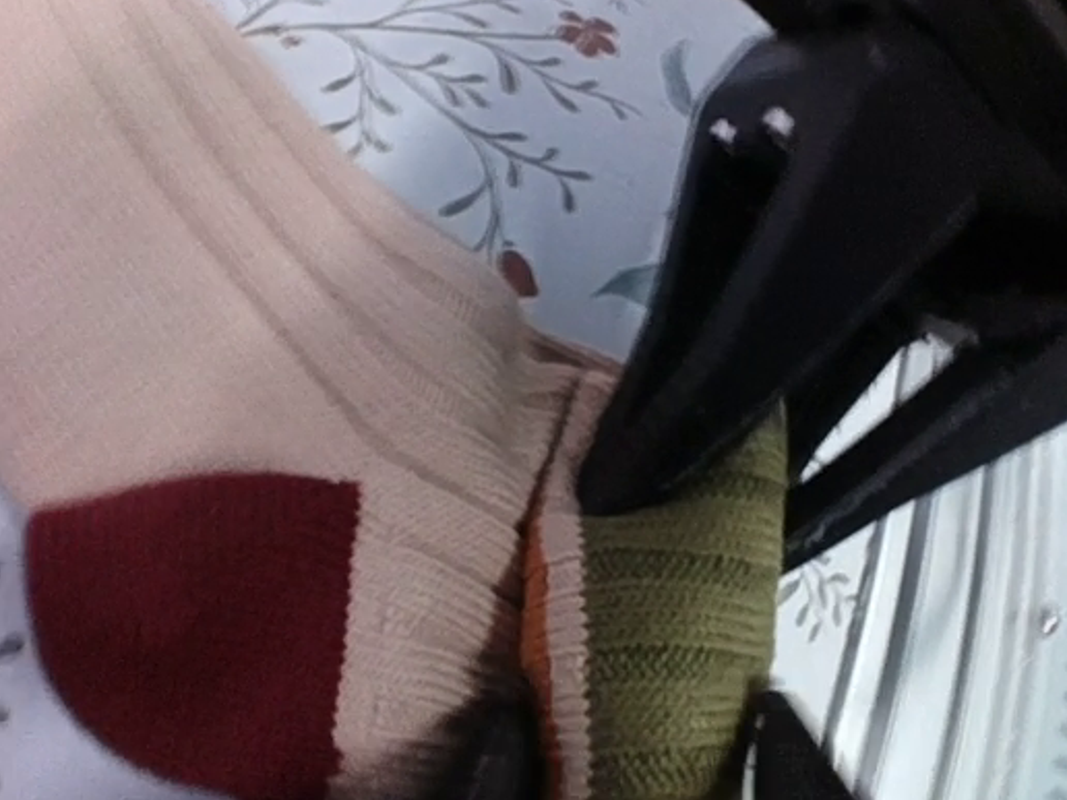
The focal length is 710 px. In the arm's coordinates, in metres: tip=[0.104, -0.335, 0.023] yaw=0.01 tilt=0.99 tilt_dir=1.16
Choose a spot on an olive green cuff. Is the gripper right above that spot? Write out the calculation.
Olive green cuff: pixel (677, 664)
Where the gripper would land: (641, 721)
Error right in the picture: about -0.005 m (measured parallel to the ground, though from here the point appears right of the landing spot)
Error up in the picture: about 0.008 m
Picture right, in the arm's axes = (cos(yaw), sin(yaw)) = (cos(0.01), sin(0.01)) = (1.000, 0.010)
Picture up, in the arm's axes = (-sin(yaw), cos(yaw)) = (-0.010, 1.000)
Move = error right * picture right + error up * picture up = -0.005 * (1.000, 0.010) + 0.008 * (-0.010, 1.000) = (-0.005, 0.008) m
Target = tip + move = (0.104, -0.335) + (-0.005, 0.008) = (0.099, -0.327) m
Length of the move = sqrt((-0.005)^2 + 0.008^2) = 0.009 m
Lined up (within 0.02 m)? 0.009 < 0.02, so yes
